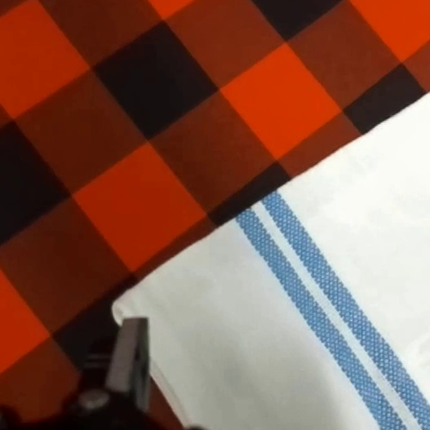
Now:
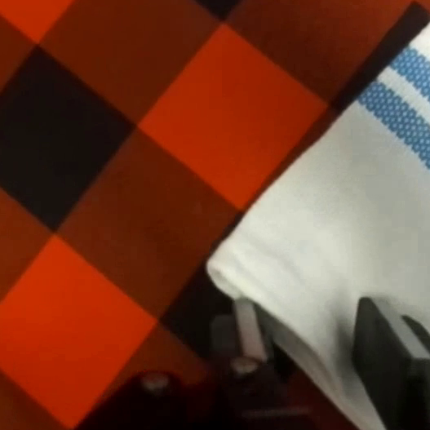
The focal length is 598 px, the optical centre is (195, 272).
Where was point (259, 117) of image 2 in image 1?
[157, 210]
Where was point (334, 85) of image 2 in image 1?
[212, 202]
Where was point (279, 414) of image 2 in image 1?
on the gripper
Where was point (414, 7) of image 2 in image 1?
[275, 166]
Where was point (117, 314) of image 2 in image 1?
[20, 323]
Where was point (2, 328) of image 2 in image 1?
out of view
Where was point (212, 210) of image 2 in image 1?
[110, 266]
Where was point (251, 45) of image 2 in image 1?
[163, 161]
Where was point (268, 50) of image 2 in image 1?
[173, 168]
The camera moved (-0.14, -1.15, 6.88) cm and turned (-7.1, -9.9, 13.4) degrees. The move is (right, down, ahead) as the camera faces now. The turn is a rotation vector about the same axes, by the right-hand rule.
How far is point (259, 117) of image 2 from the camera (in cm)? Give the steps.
Same point in image 1: (157, 210)
Lens distortion: small
Corrected for the turn = (157, 210) rotated by (7.1, 9.9, -13.4) degrees = (238, 133)
Disparity in x = 238 - 259 = -21 px
Pixels from centre = 238 - 195 = 43 px
Depth = (focal length × move right - pixels from centre × move ahead) / disparity = (598 × (-0.14) - 43 × 6.88) / (-21) = (-83.72 - 295.84) / (-21) = -379.56 / (-21) = 18.1 cm
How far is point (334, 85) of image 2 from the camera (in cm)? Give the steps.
Same point in image 1: (212, 202)
Lens distortion: small
Corrected for the turn = (212, 202) rotated by (7.1, 9.9, -13.4) degrees = (291, 109)
Disparity in x = 291 - 334 = -43 px
Pixels from centre = 291 - 195 = 96 px
Depth = (focal length × move right - pixels from centre × move ahead) / disparity = (598 × (-0.14) - 96 × 6.88) / (-43) = (-83.72 - 660.48) / (-43) = -744.2 / (-43) = 17.3 cm
